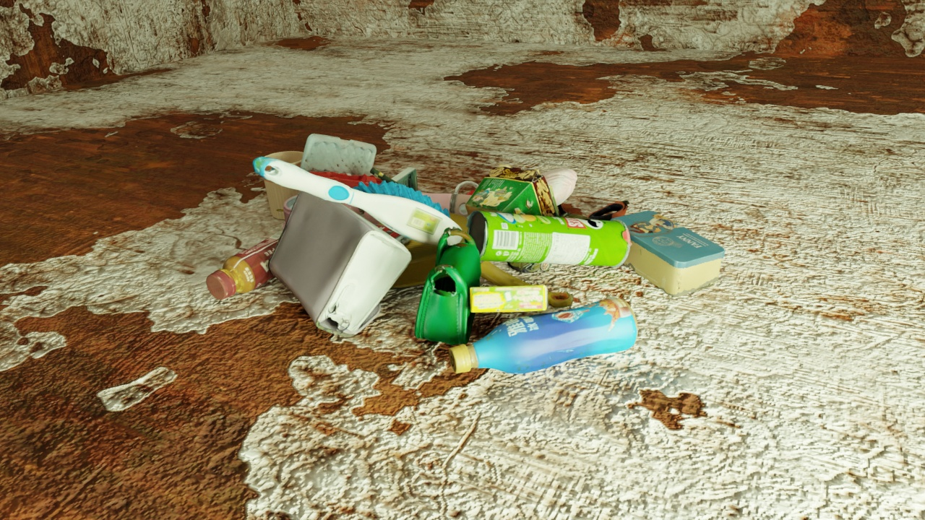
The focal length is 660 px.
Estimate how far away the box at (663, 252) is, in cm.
96.0
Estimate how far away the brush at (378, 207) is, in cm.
85.0
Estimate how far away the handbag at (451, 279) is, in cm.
83.2
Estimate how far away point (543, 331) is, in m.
0.733
